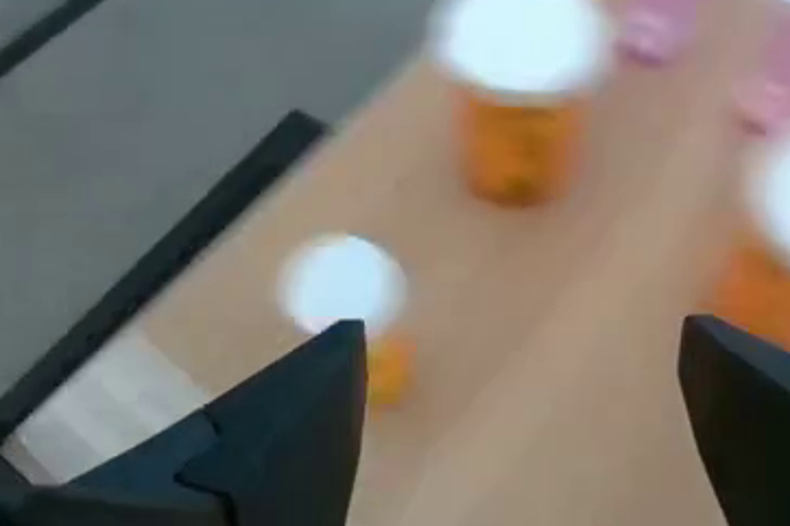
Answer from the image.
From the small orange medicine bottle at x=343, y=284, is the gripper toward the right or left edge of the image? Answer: Right
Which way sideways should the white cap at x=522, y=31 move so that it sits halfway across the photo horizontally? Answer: Left
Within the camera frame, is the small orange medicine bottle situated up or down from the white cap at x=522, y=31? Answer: Down
